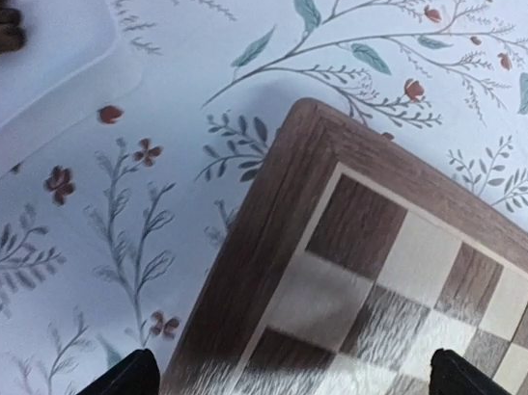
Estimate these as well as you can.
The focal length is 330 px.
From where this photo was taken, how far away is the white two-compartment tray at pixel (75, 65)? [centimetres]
12.3 cm
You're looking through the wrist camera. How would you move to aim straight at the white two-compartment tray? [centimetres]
Left by 10.4 cm and up by 9.4 cm
